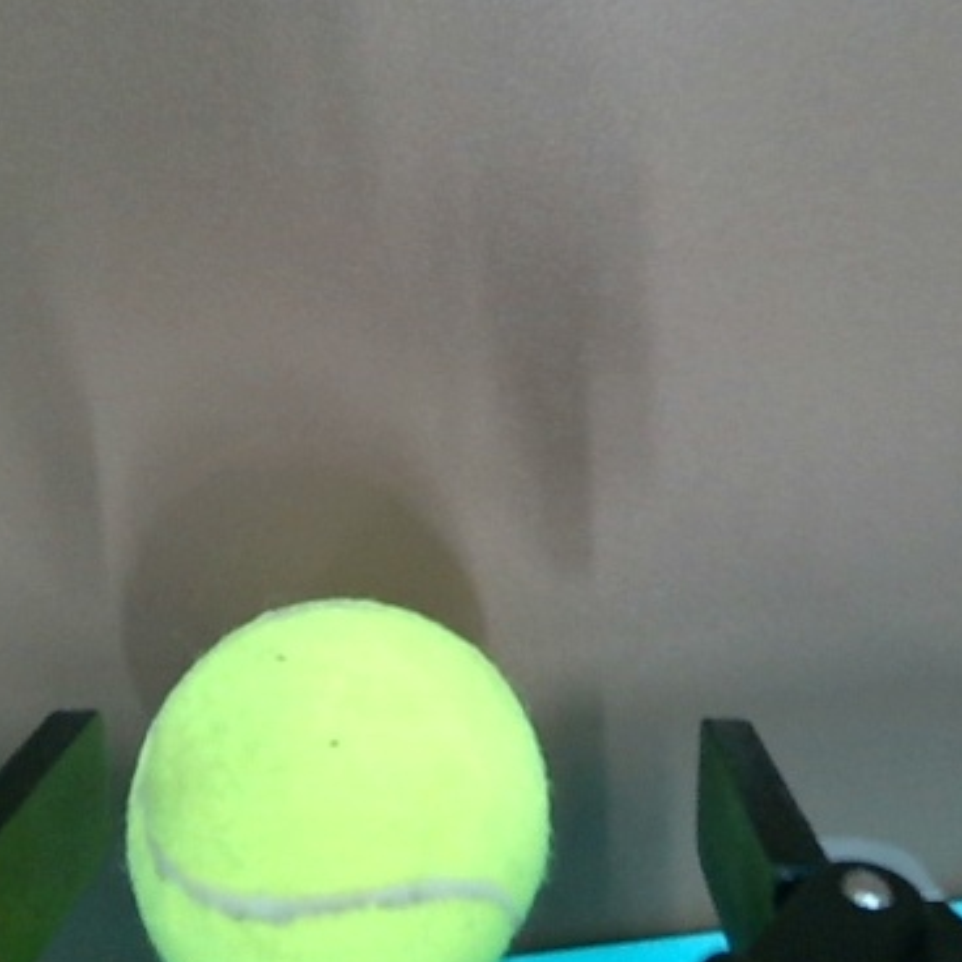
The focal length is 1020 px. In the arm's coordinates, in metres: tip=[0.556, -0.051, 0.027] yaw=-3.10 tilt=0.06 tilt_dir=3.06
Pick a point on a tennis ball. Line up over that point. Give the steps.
Tennis ball: pixel (338, 801)
Spot straight below the gripper: (410, 743)
Offset right in the picture ≈ -0.010 m
Offset up in the picture ≈ 0.002 m
Picture right, in the arm's axes = (cos(yaw), sin(yaw)) = (cos(-3.10), sin(-3.10)) = (-0.999, -0.042)
Picture up, in the arm's axes = (-sin(yaw), cos(yaw)) = (0.042, -0.999)
Move = offset right * picture right + offset up * picture up = -0.010 * (-0.999, -0.042) + 0.002 * (0.042, -0.999) = (0.010, -0.002) m
Target = tip + move = (0.556, -0.051) + (0.010, -0.002) = (0.566, -0.053) m
Length of the move = sqrt(0.010^2 + (-0.002)^2) = 0.010 m
Already lined up (within 0.02 m)? 0.010 < 0.02, so yes
